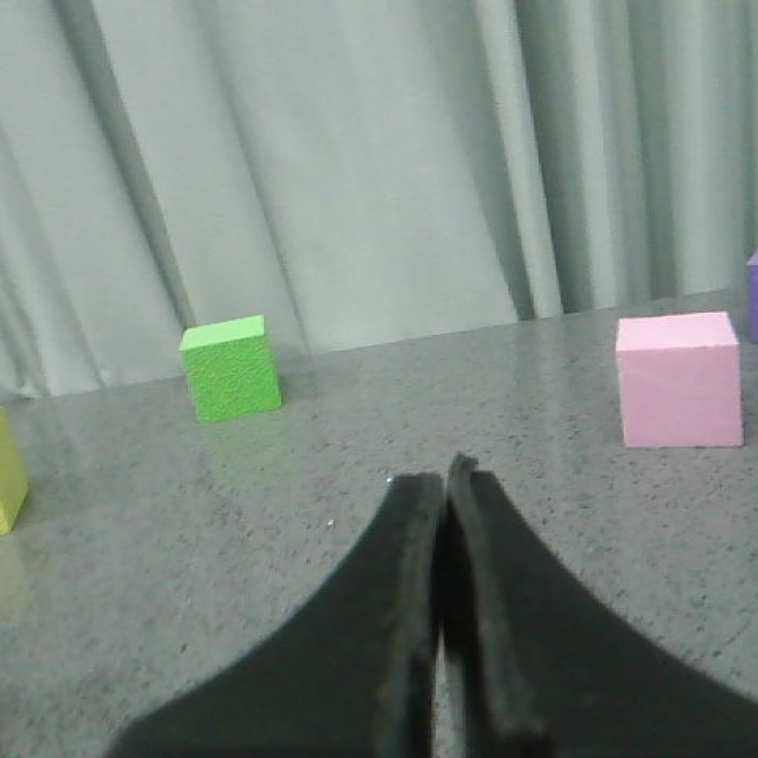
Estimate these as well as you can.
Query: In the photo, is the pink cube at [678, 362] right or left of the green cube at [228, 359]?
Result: right
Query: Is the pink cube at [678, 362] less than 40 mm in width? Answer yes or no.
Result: no
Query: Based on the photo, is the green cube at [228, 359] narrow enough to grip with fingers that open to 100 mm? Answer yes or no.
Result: yes
